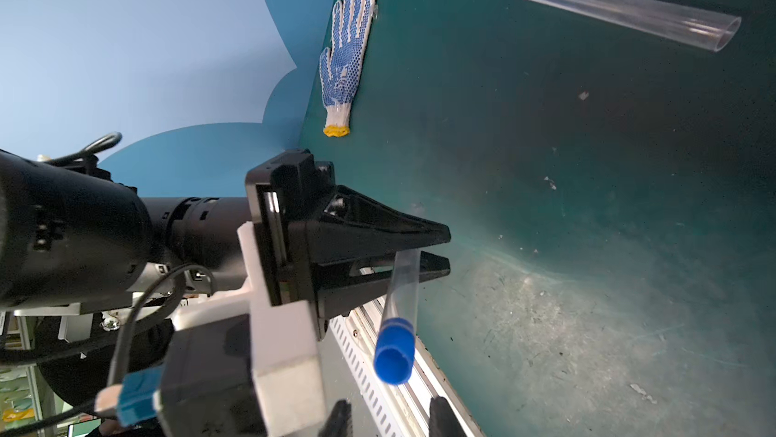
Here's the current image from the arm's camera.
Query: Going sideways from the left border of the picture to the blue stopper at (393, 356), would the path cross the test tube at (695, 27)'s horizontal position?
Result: no
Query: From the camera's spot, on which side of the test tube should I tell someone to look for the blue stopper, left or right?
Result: left
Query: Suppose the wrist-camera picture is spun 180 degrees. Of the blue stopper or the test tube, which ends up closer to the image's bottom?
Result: the test tube
